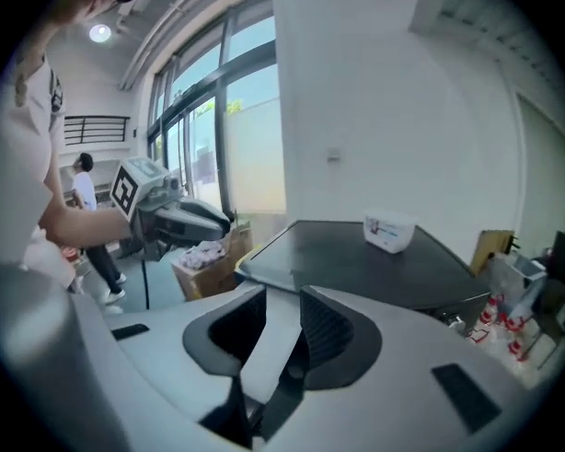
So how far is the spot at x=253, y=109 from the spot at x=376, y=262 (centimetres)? approximately 188 cm
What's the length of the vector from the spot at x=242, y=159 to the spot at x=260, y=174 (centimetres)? approximately 33 cm
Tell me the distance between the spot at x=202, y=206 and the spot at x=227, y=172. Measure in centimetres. approximately 175 cm
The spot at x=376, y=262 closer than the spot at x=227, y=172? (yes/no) yes
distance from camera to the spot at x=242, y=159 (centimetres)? approximately 157 cm
